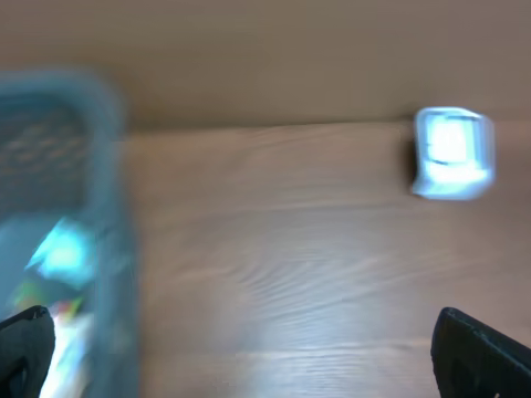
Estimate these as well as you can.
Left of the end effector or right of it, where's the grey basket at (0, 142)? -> left
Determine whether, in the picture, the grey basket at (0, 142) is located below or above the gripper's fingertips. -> above
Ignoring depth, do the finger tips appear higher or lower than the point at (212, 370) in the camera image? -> higher
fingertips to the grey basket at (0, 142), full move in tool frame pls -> left by 26.1 cm, down by 4.3 cm, forward by 31.0 cm
